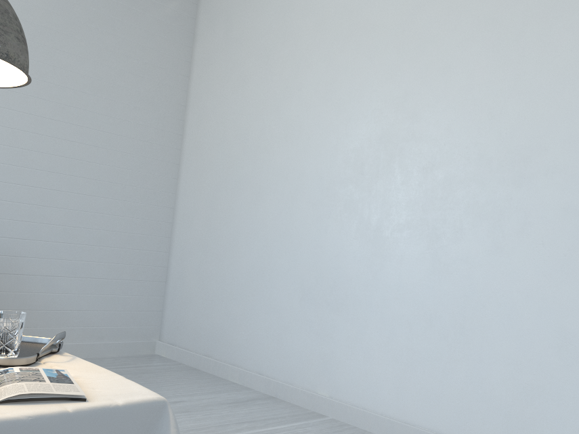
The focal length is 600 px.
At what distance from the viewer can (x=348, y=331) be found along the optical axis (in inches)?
168

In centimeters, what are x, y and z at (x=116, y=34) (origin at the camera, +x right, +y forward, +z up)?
(-158, 559, 165)

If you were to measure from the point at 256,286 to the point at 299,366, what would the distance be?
2.65ft

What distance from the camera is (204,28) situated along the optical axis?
6041 millimetres

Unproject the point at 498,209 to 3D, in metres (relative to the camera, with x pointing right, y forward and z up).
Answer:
(1.25, 3.56, 0.04)

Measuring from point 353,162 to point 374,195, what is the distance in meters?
0.33

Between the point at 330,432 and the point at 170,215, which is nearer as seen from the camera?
the point at 330,432

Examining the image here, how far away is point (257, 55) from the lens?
212 inches

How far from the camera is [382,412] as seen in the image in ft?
13.0

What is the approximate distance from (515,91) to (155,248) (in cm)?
370

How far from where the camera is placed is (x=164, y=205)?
5985 millimetres

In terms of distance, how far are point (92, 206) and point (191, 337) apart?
150 centimetres

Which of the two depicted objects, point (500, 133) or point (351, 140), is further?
point (351, 140)

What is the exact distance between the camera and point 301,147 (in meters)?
4.84

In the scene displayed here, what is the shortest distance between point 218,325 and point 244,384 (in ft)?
2.06

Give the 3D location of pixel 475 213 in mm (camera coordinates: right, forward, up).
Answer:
(1145, 3663, 21)

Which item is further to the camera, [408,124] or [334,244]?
[334,244]

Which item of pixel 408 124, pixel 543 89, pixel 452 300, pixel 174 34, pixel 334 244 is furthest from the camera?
pixel 174 34

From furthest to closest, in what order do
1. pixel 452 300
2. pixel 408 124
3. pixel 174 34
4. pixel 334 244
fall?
1. pixel 174 34
2. pixel 334 244
3. pixel 408 124
4. pixel 452 300

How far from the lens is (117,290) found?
5667mm

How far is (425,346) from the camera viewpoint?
3.80m

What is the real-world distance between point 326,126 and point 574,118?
1.88 metres

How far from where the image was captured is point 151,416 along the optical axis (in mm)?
1597
